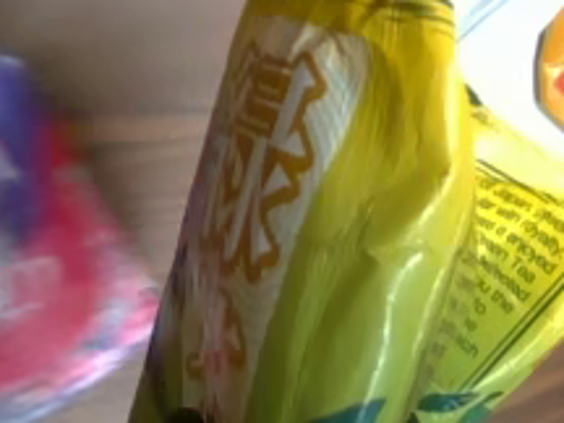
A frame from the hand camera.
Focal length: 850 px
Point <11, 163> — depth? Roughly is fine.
29 centimetres
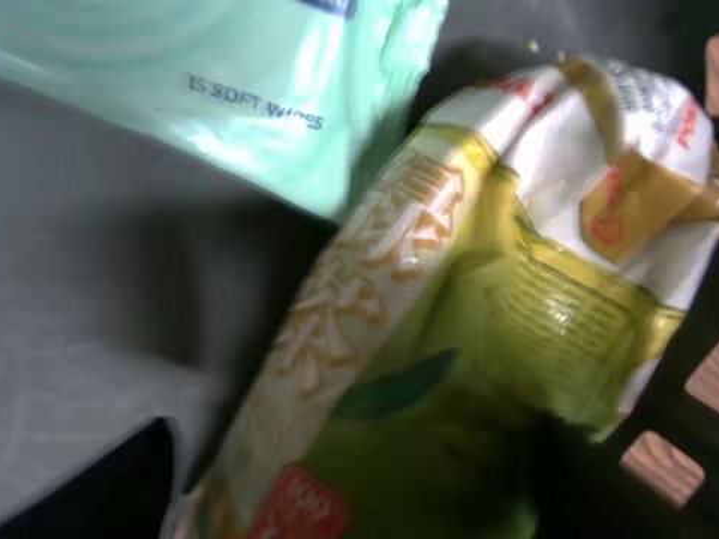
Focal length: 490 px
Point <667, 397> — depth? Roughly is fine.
10 centimetres
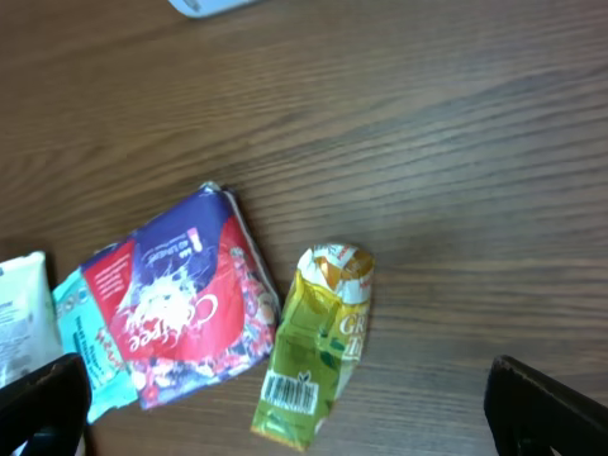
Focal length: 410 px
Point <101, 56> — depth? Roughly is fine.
36 centimetres
